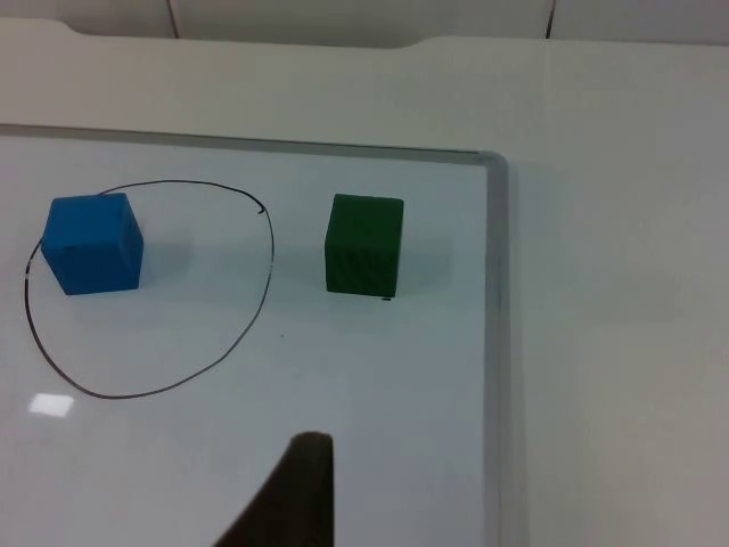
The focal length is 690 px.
Judging by the image, how wide do you think the blue cube at (95,242) is?
[1] 3.6 cm
[2] 7.2 cm
=> [2]
I'm curious how wide the green cube at (362,244) is.
[1] 2.3 cm
[2] 4.9 cm
[3] 3.3 cm
[4] 1.5 cm
=> [2]
Quick one: depth of the blue cube at (95,242)?
[1] 95.2 cm
[2] 45.5 cm
[3] 21.8 cm
=> [2]
Give the depth of the green cube at (362,244) relative to the camera.
[1] 27.3 cm
[2] 45.0 cm
[3] 74.3 cm
=> [2]
